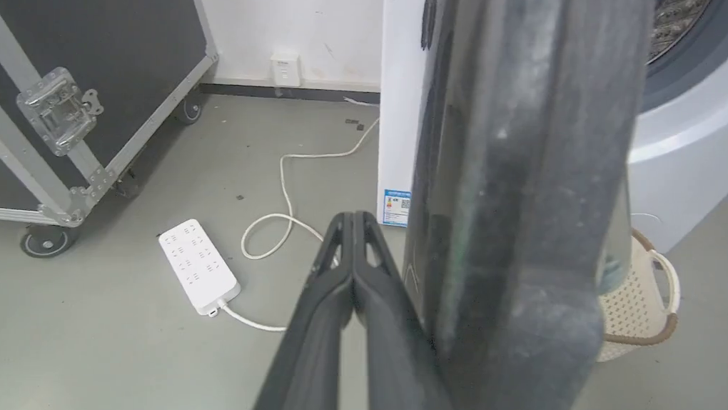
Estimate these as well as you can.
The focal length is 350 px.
Prompt: Would the white power strip seen at (198, 266) make it through a 0.2 m-wide passage?
(1) No
(2) Yes
Response: (2)

